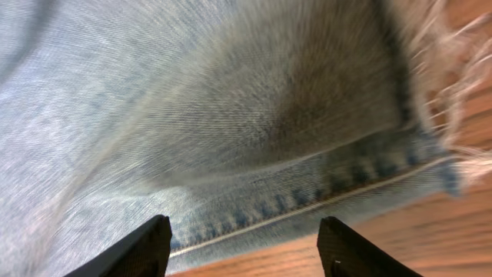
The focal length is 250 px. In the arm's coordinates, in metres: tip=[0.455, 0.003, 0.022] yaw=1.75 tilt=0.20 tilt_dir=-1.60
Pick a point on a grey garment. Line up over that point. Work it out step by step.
Grey garment: pixel (207, 112)
Where the gripper would land: (254, 189)
Error right in the image ≈ -0.022 m
Error up in the image ≈ 0.036 m
Image right, in the arm's axes = (cos(yaw), sin(yaw)) = (cos(1.75), sin(1.75)) = (-0.178, 0.984)
Image up, in the arm's axes = (-sin(yaw), cos(yaw)) = (-0.984, -0.178)
Move = error right × image right + error up × image up = -0.022 × (-0.178, 0.984) + 0.036 × (-0.984, -0.178) = (-0.032, -0.028) m
Target = tip + move = (0.455, 0.003) + (-0.032, -0.028) = (0.423, -0.025) m
Length of the move = √((-0.032)² + (-0.028)²) = 0.043 m
Lined up already (within 0.02 m)? 0.043 ≥ 0.02, so no
